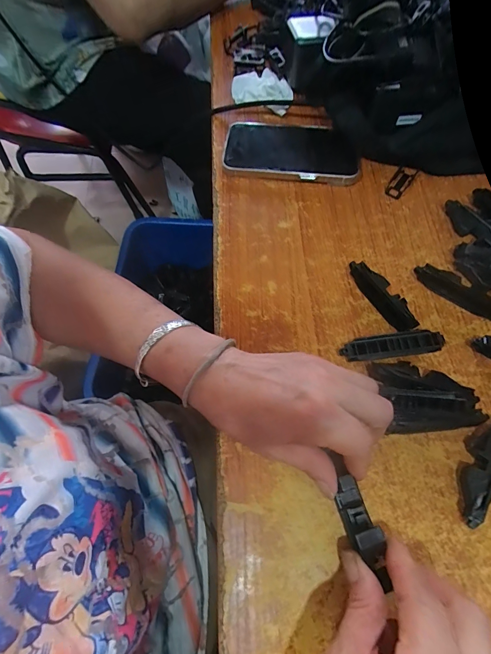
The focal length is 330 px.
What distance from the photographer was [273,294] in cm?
30.7

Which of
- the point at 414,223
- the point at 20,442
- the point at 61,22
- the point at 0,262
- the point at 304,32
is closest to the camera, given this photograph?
the point at 20,442

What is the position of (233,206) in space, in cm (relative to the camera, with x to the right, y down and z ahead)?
(-1.3, -12.9, 34.9)

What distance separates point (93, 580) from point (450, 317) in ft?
1.116

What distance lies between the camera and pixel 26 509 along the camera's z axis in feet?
0.591

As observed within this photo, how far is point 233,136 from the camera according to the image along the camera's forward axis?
0.376 metres

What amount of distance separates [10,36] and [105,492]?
2.446 feet

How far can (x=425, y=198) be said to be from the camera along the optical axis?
35.3cm

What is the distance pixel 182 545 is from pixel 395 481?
223mm

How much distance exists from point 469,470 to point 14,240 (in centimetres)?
39.9

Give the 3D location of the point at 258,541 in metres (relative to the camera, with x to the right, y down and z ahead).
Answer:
(0.009, 0.153, 0.233)

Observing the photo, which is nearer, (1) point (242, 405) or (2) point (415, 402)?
(1) point (242, 405)

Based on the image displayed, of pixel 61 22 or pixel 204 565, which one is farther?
pixel 61 22

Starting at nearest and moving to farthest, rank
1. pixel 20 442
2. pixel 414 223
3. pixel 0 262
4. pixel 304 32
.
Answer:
pixel 20 442, pixel 0 262, pixel 414 223, pixel 304 32

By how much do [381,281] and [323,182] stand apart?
0.137 metres

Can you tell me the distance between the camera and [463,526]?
0.773 ft

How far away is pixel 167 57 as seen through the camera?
1.907ft

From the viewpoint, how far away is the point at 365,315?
300 mm

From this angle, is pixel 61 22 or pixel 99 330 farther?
pixel 61 22

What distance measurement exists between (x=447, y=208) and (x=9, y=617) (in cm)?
45.0

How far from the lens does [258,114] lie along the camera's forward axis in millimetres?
406

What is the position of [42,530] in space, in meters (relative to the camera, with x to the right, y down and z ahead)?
(-0.115, 0.115, 0.184)

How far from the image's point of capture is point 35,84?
591 mm
